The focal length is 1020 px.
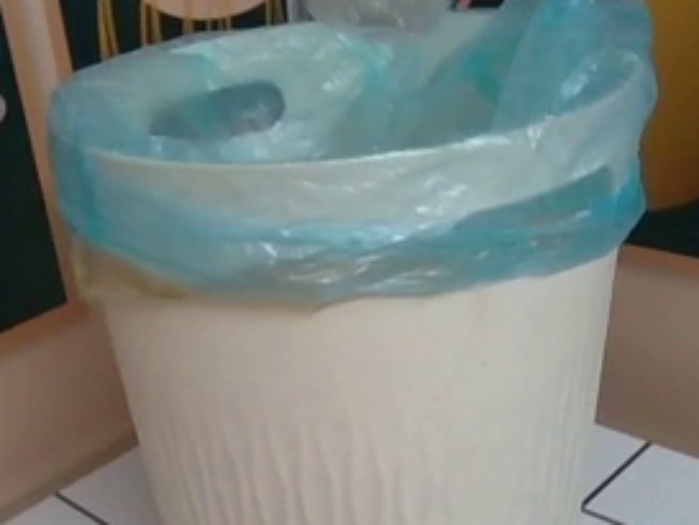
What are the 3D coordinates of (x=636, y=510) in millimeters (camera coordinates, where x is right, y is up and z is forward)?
(180, -156, 638)

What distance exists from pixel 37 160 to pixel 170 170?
1.162 feet

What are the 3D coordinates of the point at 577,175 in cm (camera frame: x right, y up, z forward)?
(8.3, 3.1, 38.9)

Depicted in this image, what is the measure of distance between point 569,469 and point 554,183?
0.511ft

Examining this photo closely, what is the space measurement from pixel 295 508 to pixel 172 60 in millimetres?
258

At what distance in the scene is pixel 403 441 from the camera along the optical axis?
0.403 m

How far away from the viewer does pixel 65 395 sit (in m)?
0.737

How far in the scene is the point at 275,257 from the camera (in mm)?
364

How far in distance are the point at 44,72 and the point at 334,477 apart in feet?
1.297

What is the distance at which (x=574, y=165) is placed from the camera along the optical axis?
0.387 m

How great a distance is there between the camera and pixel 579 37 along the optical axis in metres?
0.430

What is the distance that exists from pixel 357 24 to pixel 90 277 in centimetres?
24.1

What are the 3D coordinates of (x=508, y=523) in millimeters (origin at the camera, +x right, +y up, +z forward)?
(70, -116, 446)

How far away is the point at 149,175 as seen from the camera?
1.222 ft

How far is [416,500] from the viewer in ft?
1.373

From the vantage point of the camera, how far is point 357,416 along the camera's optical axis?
0.395 metres

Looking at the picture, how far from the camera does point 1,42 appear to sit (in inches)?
25.64

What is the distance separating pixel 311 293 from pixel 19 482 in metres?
0.438
